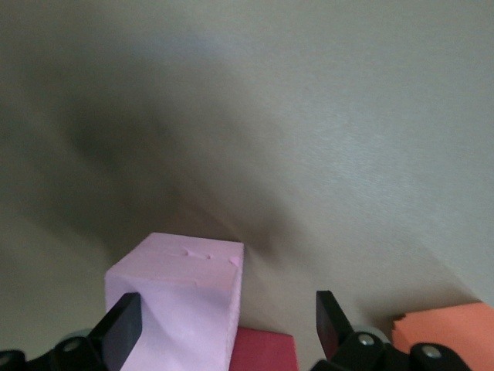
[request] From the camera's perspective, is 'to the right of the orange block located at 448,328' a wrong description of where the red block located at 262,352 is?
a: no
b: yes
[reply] b: yes
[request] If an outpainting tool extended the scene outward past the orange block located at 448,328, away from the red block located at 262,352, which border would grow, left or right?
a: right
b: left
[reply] a: right
